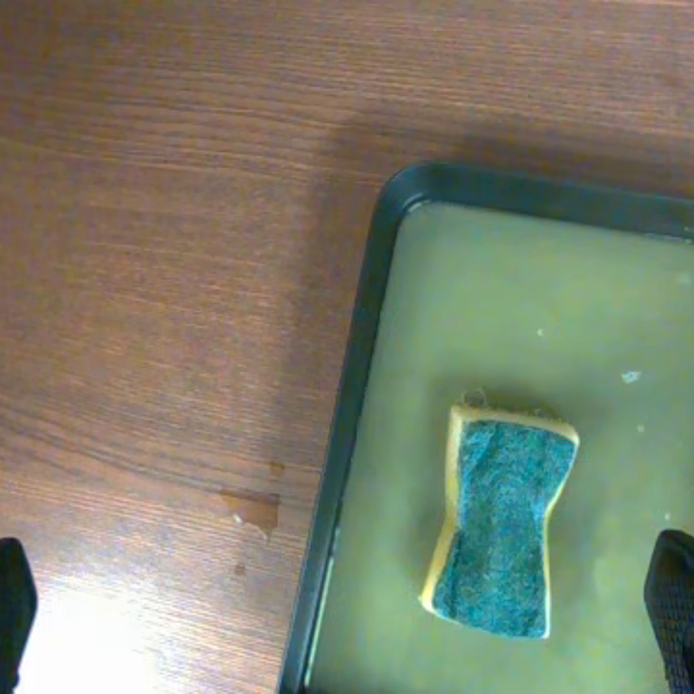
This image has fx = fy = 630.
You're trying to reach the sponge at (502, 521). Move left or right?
Right
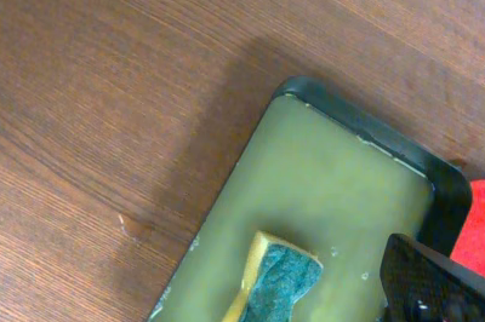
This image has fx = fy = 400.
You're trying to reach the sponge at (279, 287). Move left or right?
Right
